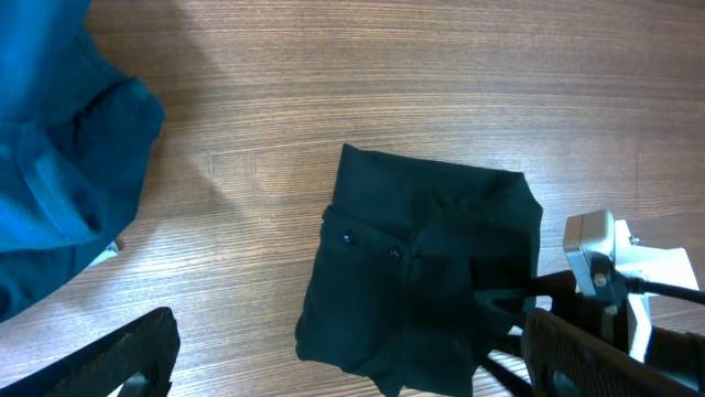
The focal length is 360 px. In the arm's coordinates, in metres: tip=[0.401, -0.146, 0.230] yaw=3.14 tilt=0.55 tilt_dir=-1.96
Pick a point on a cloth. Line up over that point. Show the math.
Cloth: pixel (430, 229)
Spot straight below the gripper: (293, 247)
Offset right in the picture: about 0.101 m
Offset up in the picture: about 0.019 m
Picture right, in the arm's axes = (cos(yaw), sin(yaw)) = (cos(3.14), sin(3.14)) = (-1.000, 0.002)
Picture up, in the arm's axes = (-sin(yaw), cos(yaw)) = (-0.002, -1.000)
Move = offset right * picture right + offset up * picture up = 0.101 * (-1.000, 0.002) + 0.019 * (-0.002, -1.000) = (-0.101, -0.019) m
Target = tip + move = (0.401, -0.146) + (-0.101, -0.019) = (0.300, -0.165) m
Distance to move = sqrt((-0.101)^2 + (-0.019)^2) = 0.103 m
Lined up already (within 0.02 m)? 0.103 >= 0.02, so no
